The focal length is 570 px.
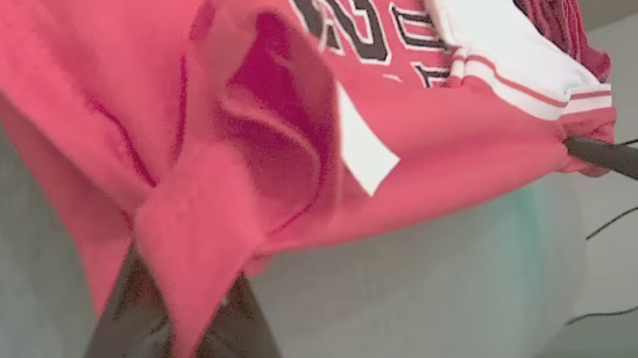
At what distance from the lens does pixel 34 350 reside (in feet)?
0.423

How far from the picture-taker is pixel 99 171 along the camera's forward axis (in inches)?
5.10

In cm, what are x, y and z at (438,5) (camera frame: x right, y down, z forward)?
(6.1, -9.3, 32.8)

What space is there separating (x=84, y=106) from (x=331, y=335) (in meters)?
0.150

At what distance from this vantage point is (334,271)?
25.4 centimetres

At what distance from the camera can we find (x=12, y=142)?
132 millimetres

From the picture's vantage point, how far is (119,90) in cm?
13.8

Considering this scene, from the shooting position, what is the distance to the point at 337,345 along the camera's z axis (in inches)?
9.62

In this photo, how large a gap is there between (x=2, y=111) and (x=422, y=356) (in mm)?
249

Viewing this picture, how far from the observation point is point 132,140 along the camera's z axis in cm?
13.8

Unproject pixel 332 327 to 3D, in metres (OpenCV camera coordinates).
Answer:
(0.005, 0.062, 0.244)

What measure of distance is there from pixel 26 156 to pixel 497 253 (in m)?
0.367

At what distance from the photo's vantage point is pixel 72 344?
13.8cm

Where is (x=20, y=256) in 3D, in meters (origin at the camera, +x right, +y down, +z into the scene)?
(-0.073, 0.019, 0.129)

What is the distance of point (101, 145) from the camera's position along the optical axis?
0.132 meters
